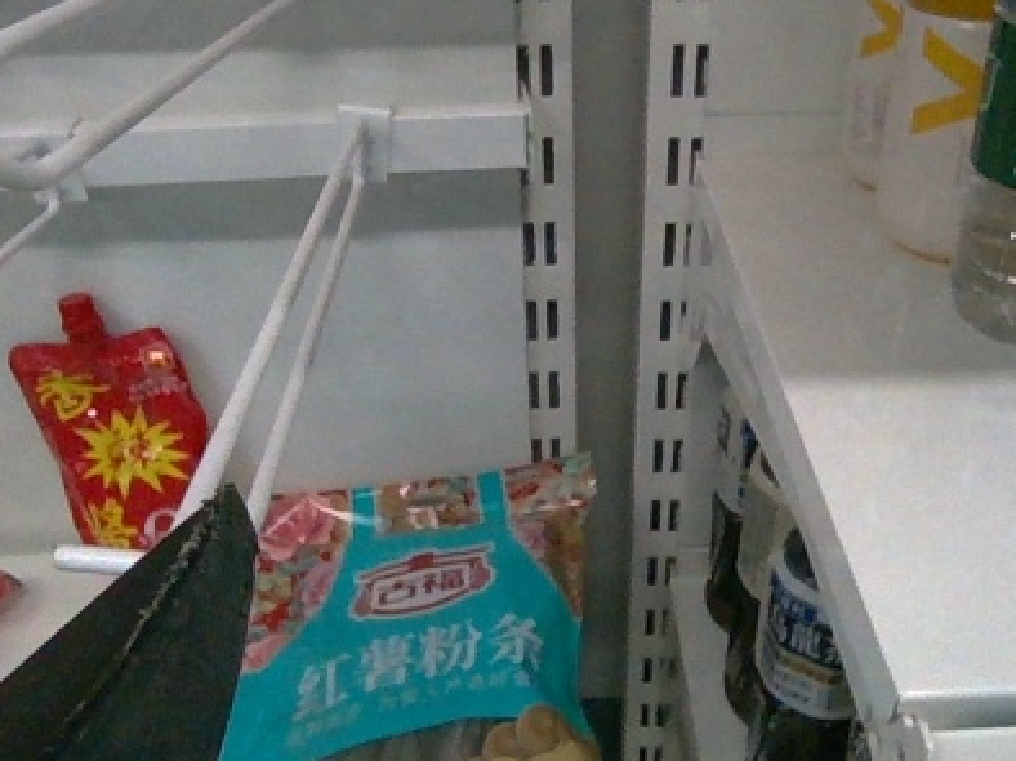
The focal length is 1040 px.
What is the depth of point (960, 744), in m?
0.23
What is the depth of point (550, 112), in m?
0.53
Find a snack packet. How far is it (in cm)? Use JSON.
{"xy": [411, 669], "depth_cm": 49.0}
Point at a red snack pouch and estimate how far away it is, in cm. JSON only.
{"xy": [112, 401], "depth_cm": 55.9}
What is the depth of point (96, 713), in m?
0.07
